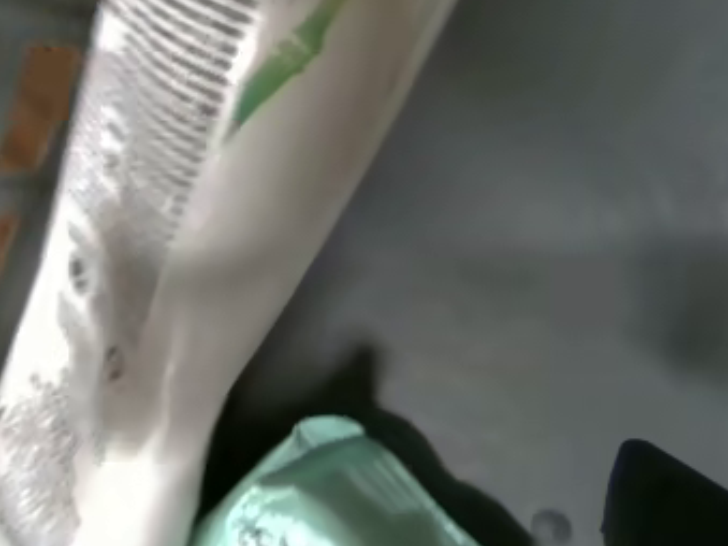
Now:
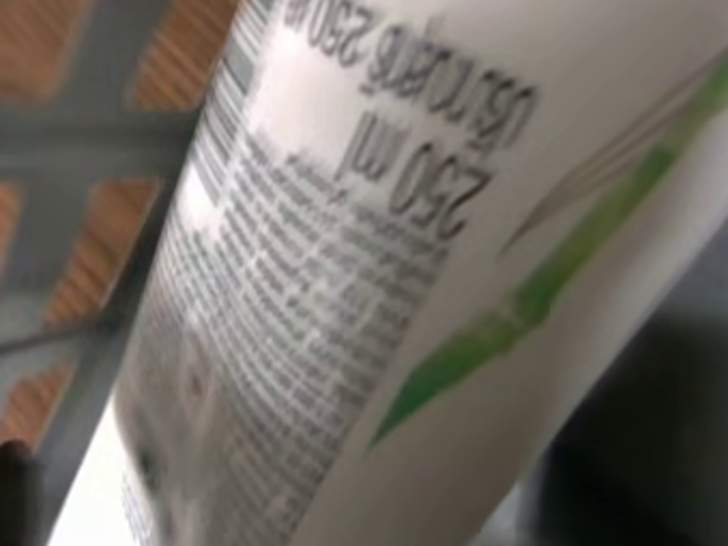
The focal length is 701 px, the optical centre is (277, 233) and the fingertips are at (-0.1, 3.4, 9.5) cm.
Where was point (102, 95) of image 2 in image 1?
out of view
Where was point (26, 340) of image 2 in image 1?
out of view
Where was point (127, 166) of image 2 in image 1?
[52, 33]
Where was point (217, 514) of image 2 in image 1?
[128, 228]
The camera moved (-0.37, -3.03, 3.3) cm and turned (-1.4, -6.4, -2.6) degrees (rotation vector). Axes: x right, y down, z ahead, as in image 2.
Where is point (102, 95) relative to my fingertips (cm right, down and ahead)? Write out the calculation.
In image 1: out of view, so can't triangulate
Depth ≈ 8.0 cm
Right of the camera = (x - centre x) · depth / focal length = (102 - 277) · 8.0 / 701 = -2.0 cm
Down from the camera = (y - centre y) · depth / focal length = (95 - 233) · 8.0 / 701 = -1.6 cm
From the fingertips = (right, down, depth) - fingertips = (-2.0, -1.6, 8.0) - (-0.1, 3.4, 9.5) = (-1.9, -5.0, -1.5) cm
Would closing now pinch that exact spot? no
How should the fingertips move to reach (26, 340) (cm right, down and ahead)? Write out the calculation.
In image 1: out of view, so can't triangulate
Depth ≈ 10.0 cm
Right of the camera = (x - centre x) · depth / focal length = (26 - 277) · 10.0 / 701 = -3.6 cm
Down from the camera = (y - centre y) · depth / focal length = (340 - 233) · 10.0 / 701 = 1.5 cm
From the fingertips = (right, down, depth) - fingertips = (-3.6, 1.5, 10.0) - (-0.1, 3.4, 9.5) = (-3.5, -1.9, 0.5) cm
Would closing now pinch that exact spot? maybe
